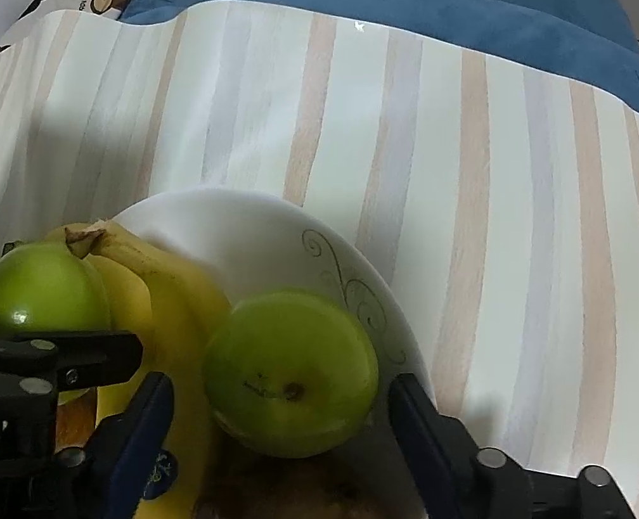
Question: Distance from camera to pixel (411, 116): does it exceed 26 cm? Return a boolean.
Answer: false

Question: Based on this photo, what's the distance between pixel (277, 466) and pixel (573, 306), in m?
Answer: 0.125

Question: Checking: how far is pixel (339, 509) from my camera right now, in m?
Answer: 0.092

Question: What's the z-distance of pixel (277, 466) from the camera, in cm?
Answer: 10.4

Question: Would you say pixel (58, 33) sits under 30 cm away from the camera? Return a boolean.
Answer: true

